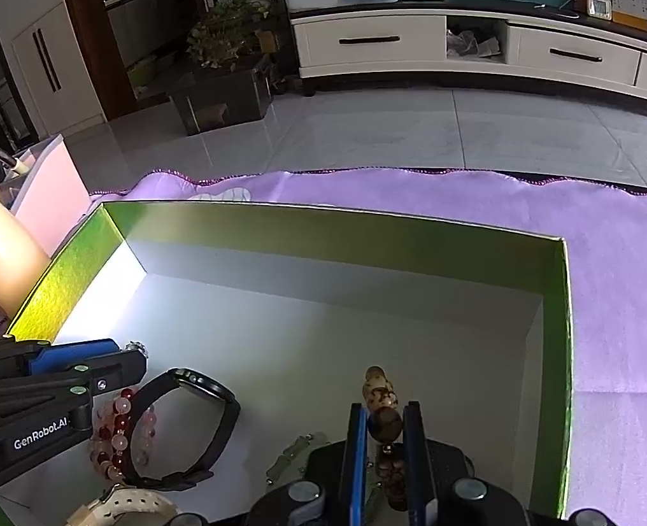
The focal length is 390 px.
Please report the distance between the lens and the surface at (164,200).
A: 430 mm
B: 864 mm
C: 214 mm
C: 214 mm
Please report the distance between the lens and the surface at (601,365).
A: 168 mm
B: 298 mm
A: 168 mm
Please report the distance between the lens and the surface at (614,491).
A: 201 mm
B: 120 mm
B: 120 mm
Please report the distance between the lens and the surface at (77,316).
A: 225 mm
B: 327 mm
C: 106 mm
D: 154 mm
A: 225 mm
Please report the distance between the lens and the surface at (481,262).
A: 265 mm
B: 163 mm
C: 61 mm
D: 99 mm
B: 163 mm
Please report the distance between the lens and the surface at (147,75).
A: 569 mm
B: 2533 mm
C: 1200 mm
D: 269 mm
B: 2533 mm
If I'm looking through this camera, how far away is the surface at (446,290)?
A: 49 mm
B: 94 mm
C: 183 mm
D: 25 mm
C: 183 mm
